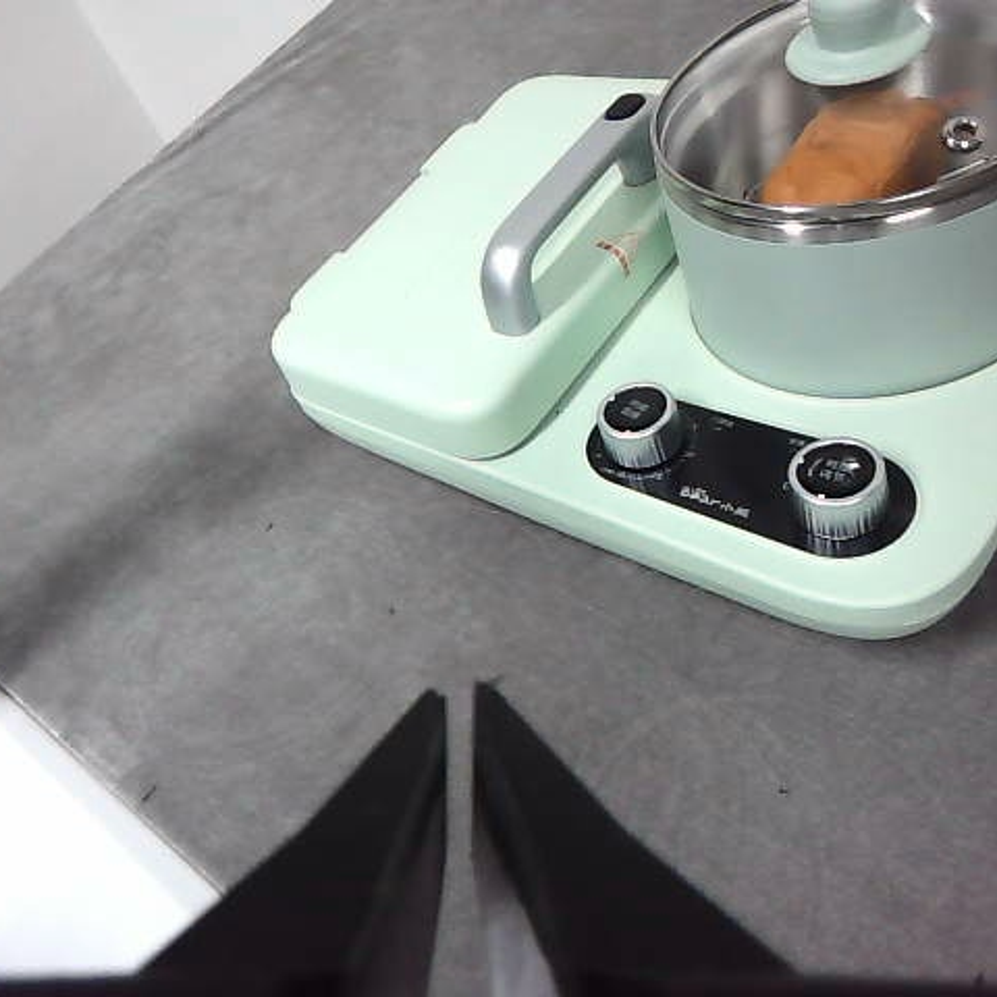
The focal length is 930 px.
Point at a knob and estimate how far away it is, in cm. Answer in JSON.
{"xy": [838, 476], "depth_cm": 34.2}
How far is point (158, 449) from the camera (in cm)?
62.1
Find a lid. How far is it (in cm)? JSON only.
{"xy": [948, 94], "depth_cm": 35.3}
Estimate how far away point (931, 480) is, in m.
0.348
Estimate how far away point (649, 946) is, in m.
0.068
